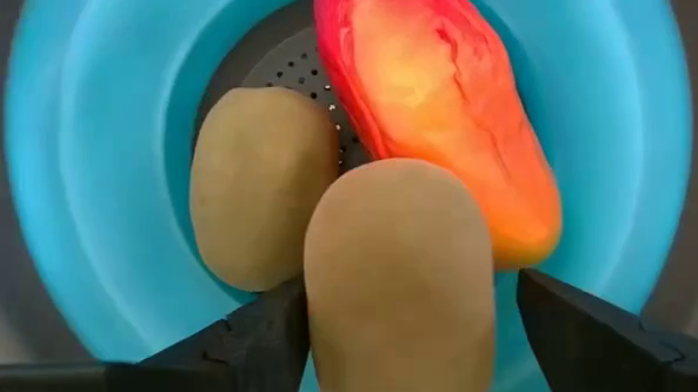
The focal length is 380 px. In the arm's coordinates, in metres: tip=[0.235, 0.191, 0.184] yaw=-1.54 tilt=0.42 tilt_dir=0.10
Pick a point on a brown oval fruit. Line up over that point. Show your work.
Brown oval fruit: at (260, 190)
Where the gripper would land: (415, 282)
Gap right in the image ≈ -0.046 m
Gap up in the image ≈ 0.027 m
Image right, in the arm's axes = (cos(yaw), sin(yaw)) = (cos(-1.54), sin(-1.54)) = (0.031, -1.000)
Image up, in the arm's axes = (-sin(yaw), cos(yaw)) = (1.000, 0.031)
Move = gap right * image right + gap up * image up = -0.046 * (0.031, -1.000) + 0.027 * (1.000, 0.031) = (0.026, 0.047) m
Goal = tip + move = (0.235, 0.191) + (0.026, 0.047) = (0.261, 0.238) m
Length of the move = sqrt(0.026^2 + 0.047^2) = 0.054 m
Lined up before moving (within 0.02 m)? 0.054 >= 0.02, so no
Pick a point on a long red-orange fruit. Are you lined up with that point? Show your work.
Long red-orange fruit: at (436, 118)
Where the gripper would land: (415, 282)
Gap right in the image ≈ 0.006 m
Gap up in the image ≈ 0.045 m
Image right, in the arm's axes = (cos(yaw), sin(yaw)) = (cos(-1.54), sin(-1.54)) = (0.031, -1.000)
Image up, in the arm's axes = (-sin(yaw), cos(yaw)) = (1.000, 0.031)
Move = gap right * image right + gap up * image up = 0.006 * (0.031, -1.000) + 0.045 * (1.000, 0.031) = (0.045, -0.005) m
Goal = tip + move = (0.235, 0.191) + (0.045, -0.005) = (0.280, 0.186) m
Length of the move = sqrt(0.045^2 + (-0.005)^2) = 0.045 m
Lined up (within 0.02 m)? 0.045 >= 0.02, so no
